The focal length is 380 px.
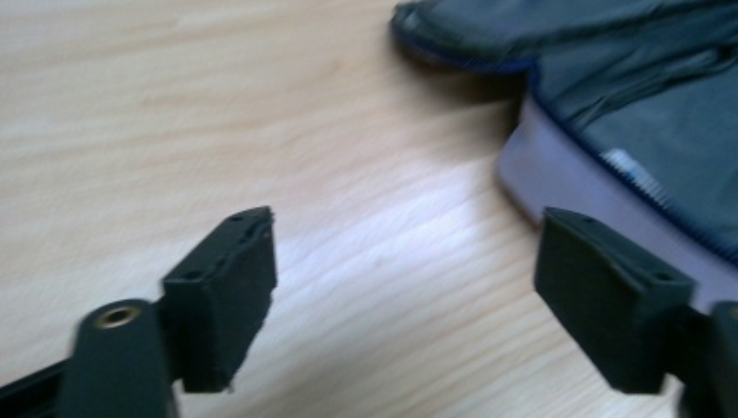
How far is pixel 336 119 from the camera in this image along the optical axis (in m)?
0.184

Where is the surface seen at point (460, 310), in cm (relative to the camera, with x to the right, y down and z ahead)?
(3.4, 3.8, 14.1)

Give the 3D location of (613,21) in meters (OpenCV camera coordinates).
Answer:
(0.113, -0.087, 0.173)

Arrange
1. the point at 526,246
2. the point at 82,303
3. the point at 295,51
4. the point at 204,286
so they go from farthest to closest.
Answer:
the point at 295,51 > the point at 526,246 > the point at 82,303 > the point at 204,286

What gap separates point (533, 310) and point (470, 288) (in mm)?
25

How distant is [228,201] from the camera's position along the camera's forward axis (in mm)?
155

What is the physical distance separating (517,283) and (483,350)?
3.2 cm

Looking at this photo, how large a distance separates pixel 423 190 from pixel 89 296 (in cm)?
13.2

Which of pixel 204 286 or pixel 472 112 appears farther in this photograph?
pixel 472 112

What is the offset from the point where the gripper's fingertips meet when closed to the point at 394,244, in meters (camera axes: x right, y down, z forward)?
(0.000, 0.007, 0.038)

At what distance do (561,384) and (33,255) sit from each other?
19.3 cm

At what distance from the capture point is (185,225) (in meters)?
0.147

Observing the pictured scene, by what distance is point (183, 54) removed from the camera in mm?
197

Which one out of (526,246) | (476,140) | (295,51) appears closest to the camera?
(526,246)

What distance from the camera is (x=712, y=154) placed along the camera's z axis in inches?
7.24

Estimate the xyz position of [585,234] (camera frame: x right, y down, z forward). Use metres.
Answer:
(0.045, 0.005, 0.079)

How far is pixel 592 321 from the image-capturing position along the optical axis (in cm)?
7.5

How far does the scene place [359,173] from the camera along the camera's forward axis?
0.553 ft

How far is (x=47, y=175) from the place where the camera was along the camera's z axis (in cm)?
15.2

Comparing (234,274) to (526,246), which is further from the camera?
(526,246)

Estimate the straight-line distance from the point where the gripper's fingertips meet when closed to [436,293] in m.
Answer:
0.041

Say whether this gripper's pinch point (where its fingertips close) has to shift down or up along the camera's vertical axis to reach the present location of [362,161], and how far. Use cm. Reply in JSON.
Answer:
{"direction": "up", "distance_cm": 2.9}

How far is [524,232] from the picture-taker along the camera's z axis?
161 mm

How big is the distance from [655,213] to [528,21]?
10.6 centimetres

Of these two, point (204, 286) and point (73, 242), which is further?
point (73, 242)

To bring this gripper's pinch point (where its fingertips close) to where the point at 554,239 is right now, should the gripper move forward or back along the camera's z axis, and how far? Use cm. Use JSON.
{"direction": "back", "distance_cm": 2.6}

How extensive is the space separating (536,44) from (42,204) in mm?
211
